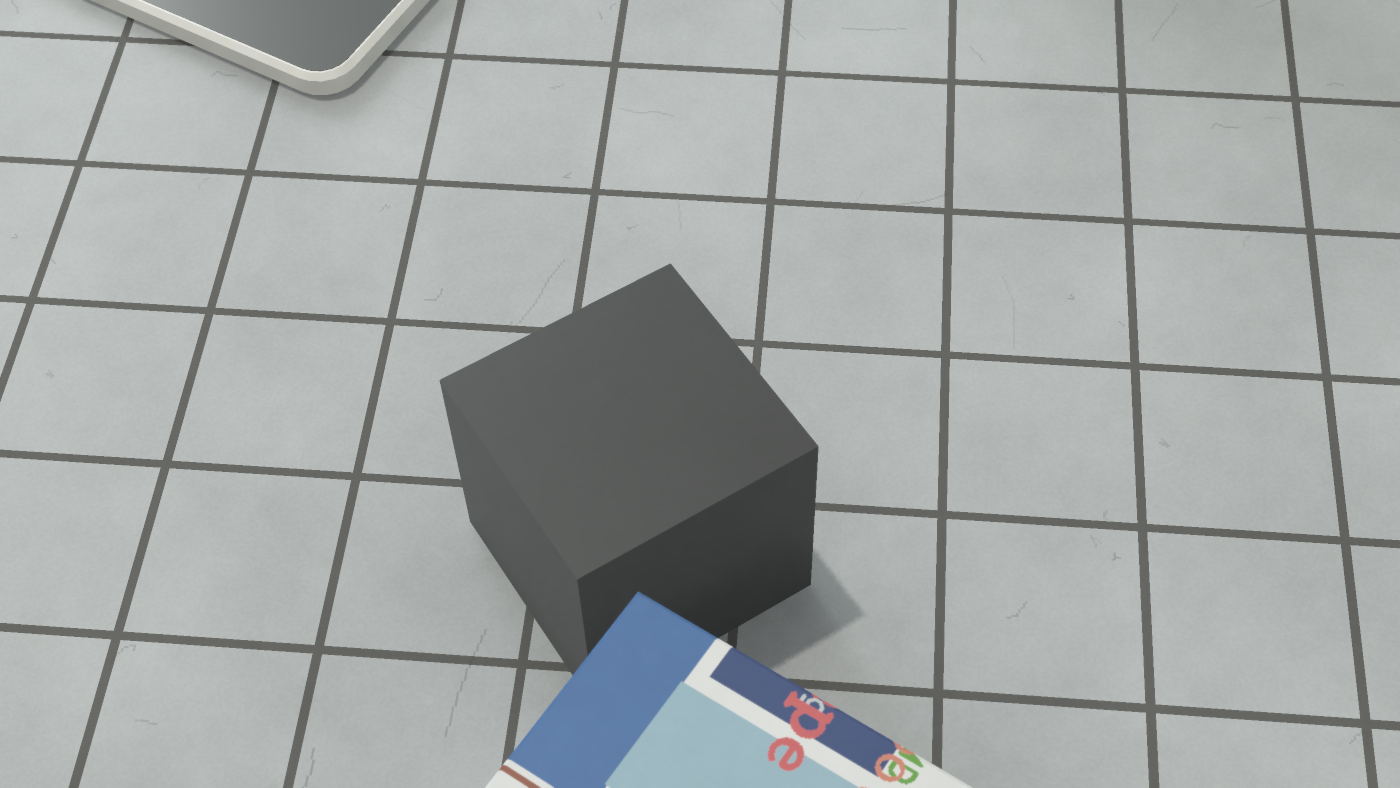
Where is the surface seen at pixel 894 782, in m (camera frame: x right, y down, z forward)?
(0.031, 0.063, 0.323)

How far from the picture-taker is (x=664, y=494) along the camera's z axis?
1.224 feet

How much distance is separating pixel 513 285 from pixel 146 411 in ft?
0.291

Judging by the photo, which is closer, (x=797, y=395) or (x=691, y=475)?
(x=691, y=475)

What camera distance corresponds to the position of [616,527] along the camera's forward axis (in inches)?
14.54

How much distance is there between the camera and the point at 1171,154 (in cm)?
49.0

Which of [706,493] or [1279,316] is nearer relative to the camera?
[706,493]

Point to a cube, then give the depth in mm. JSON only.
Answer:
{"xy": [634, 468], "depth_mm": 377}

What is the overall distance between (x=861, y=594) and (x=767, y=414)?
0.190 feet

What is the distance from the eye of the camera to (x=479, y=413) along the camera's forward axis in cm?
38.4

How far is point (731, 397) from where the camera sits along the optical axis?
15.18 inches

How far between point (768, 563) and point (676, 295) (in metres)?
0.057

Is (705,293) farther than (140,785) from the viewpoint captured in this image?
Yes

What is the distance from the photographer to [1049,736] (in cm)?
40.1

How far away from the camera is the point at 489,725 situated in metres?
0.405

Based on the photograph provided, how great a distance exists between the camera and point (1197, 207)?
480 mm

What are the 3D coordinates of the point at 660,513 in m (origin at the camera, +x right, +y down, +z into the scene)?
(-0.007, 0.022, 0.371)

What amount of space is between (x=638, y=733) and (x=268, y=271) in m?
0.192
